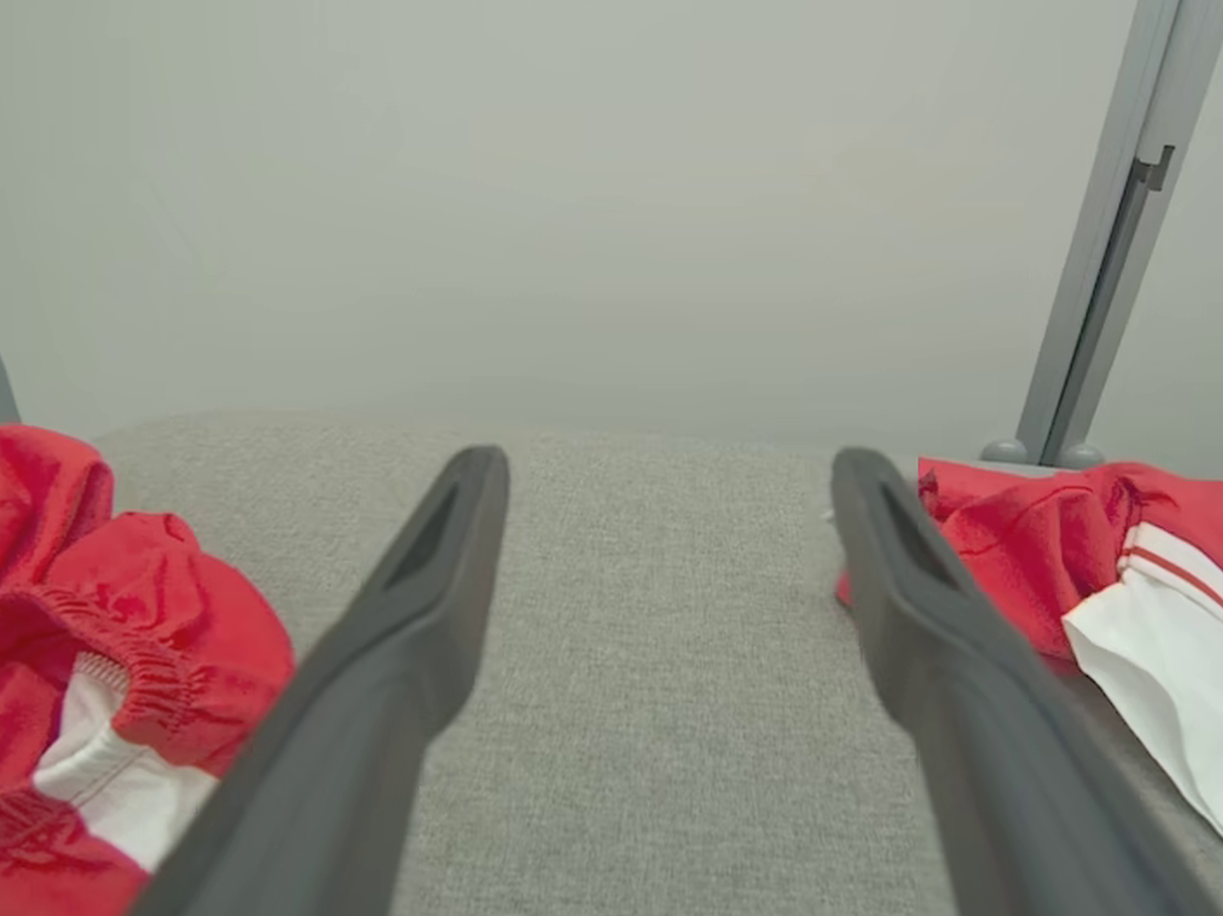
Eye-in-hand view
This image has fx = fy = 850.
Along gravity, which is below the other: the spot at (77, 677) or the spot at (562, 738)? It's the spot at (562, 738).
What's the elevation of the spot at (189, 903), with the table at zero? Its height is 15.1 cm.
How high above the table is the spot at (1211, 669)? It's 2.1 cm up.
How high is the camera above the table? The camera is at 20.8 cm.
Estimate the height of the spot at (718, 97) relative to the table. Its height is 14.2 cm.
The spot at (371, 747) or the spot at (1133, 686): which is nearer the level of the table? The spot at (1133, 686) is lower.
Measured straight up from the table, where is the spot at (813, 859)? It's 0.0 cm up.
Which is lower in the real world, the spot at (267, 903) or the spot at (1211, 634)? The spot at (1211, 634) is lower.
